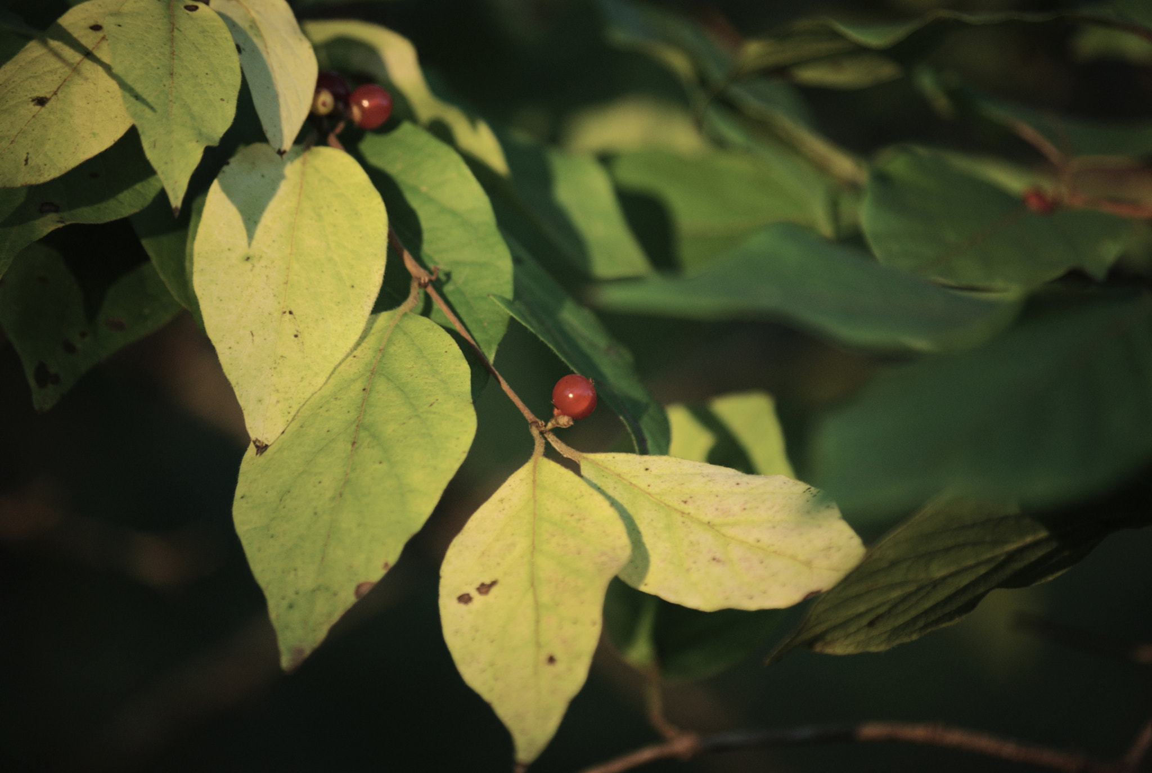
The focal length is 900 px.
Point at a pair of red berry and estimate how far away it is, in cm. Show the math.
Location: (351, 102)
Edge pixels: (316, 90), (391, 112)
Size in the image = sqrt((391 - 316)**2 + (112 - 90)**2) = 78 px
Actual size ~ 1.2 cm
Distance = focal length * actual size / size in the image = 900 * 1.2 / 78 = 13.8 cm
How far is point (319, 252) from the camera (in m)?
0.118
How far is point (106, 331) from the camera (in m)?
0.137
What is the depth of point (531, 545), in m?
0.113
